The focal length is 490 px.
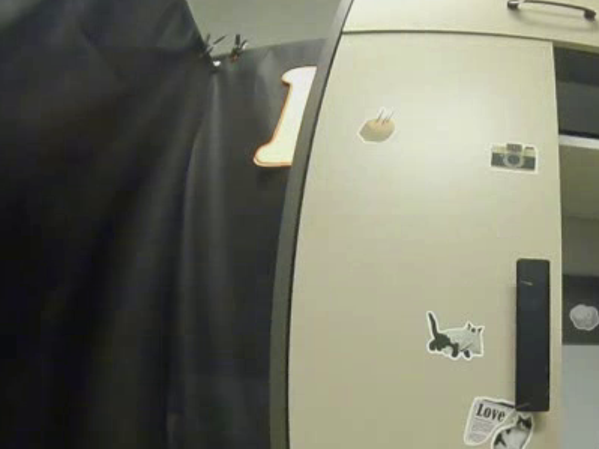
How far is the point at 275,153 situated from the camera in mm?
994

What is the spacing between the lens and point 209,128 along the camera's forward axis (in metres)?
1.093

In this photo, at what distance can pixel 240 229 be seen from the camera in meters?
0.974

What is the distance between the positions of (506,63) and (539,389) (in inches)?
15.62

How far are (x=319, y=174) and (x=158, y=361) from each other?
1.951 feet

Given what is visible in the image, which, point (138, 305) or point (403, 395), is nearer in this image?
point (403, 395)

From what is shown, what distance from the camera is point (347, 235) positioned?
17.26 inches

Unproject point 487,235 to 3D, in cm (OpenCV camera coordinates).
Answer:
(16.6, 0.8, 40.8)

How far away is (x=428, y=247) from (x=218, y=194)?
0.672 meters

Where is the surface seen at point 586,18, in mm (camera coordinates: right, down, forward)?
(313, -330, 495)

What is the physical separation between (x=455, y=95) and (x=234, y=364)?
669 mm

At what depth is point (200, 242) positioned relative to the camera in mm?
986

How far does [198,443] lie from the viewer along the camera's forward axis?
848 mm

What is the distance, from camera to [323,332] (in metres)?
0.412

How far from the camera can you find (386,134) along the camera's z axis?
47.1 cm

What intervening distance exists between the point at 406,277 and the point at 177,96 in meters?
0.780

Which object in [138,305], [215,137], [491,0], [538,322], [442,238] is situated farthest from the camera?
[215,137]

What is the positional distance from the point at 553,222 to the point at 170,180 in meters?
0.779

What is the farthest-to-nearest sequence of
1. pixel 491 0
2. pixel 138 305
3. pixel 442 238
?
pixel 138 305 > pixel 491 0 > pixel 442 238

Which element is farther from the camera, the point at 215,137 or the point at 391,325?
the point at 215,137

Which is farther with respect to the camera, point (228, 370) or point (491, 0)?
point (228, 370)

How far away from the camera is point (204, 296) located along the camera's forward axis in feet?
3.097

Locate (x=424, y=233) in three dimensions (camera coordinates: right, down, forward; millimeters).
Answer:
(111, 9, 422)
